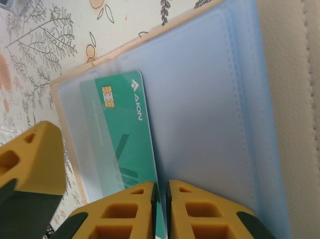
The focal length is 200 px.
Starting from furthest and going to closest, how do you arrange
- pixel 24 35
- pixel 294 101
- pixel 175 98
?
pixel 24 35
pixel 175 98
pixel 294 101

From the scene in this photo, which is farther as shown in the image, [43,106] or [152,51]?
[43,106]

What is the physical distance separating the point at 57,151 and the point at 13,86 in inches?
7.13

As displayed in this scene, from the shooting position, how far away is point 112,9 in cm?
9.8

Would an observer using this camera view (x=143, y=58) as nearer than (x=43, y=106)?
Yes

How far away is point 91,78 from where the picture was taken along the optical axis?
0.382 ft

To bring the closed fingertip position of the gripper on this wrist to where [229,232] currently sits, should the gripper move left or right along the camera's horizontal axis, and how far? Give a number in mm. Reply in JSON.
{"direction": "right", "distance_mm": 20}

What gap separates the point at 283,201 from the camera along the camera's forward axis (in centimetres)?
6.4

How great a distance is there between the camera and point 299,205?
6.4 centimetres

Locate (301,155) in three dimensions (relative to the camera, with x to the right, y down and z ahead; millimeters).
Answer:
(44, 11, 61)

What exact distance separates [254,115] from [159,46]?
4.7cm

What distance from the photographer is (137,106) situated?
3.77 inches

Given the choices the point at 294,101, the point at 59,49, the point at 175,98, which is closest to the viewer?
the point at 294,101

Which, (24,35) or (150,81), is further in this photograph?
(24,35)

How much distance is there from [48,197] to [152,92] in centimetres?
7.7

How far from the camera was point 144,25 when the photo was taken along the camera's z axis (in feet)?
0.287

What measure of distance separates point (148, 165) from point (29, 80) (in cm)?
16.9

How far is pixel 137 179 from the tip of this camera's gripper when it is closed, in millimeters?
22

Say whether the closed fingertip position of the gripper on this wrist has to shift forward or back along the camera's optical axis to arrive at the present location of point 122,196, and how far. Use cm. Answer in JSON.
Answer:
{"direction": "back", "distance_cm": 1.9}

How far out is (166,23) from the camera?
80mm

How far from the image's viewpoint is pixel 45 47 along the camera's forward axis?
15.5 cm

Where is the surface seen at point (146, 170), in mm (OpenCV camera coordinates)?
(-7, 27, 103)

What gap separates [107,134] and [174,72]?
6.1 cm

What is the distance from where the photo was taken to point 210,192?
77 mm

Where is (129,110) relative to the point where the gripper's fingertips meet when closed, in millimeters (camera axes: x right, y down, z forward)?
(-16, -38, 7)

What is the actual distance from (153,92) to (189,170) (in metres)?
0.038

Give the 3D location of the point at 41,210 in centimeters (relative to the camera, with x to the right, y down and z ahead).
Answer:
(-6.2, 4.8, 10.2)
